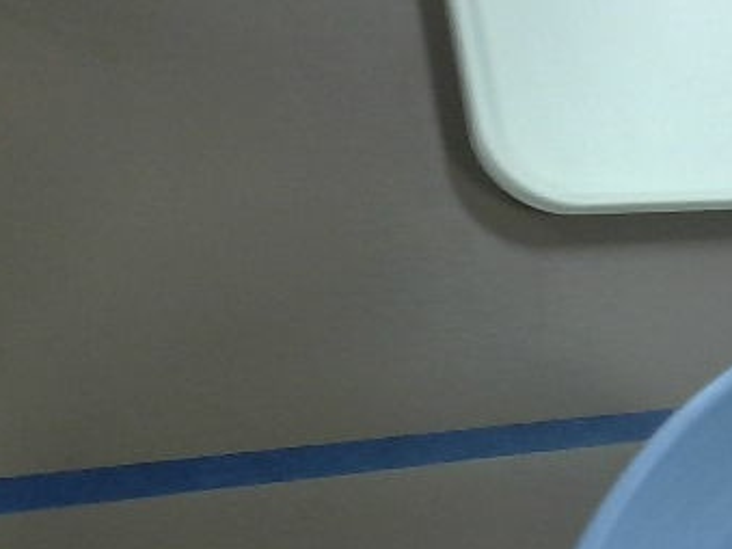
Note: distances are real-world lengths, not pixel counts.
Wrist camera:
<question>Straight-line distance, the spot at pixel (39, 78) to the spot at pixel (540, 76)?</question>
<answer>~16.5 cm</answer>
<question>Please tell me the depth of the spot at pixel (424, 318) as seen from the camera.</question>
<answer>~31.2 cm</answer>
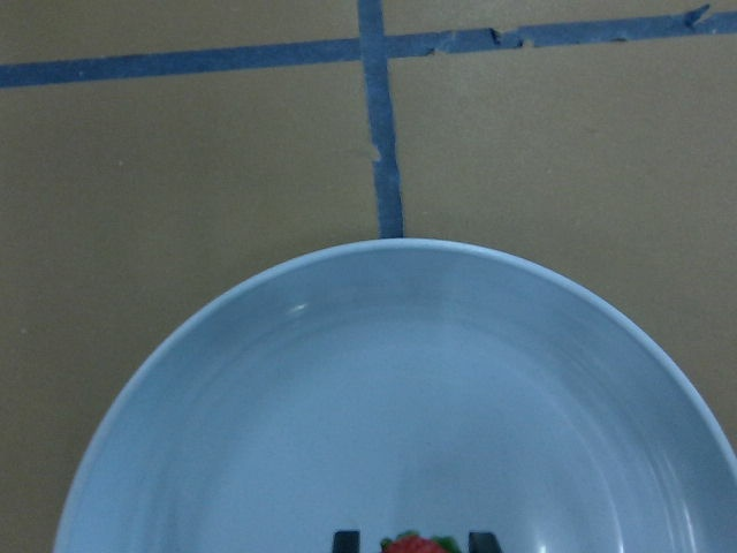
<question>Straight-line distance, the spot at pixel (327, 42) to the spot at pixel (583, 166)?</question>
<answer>~10.9 cm</answer>
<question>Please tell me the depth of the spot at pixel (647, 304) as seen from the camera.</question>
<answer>~19.3 cm</answer>
